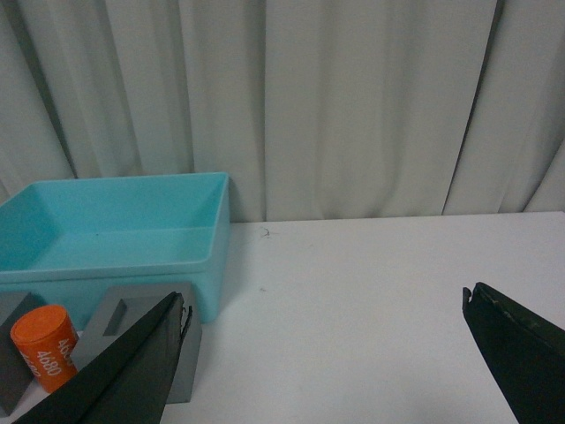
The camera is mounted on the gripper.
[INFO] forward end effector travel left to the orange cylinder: 144 millimeters
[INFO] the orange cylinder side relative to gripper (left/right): left
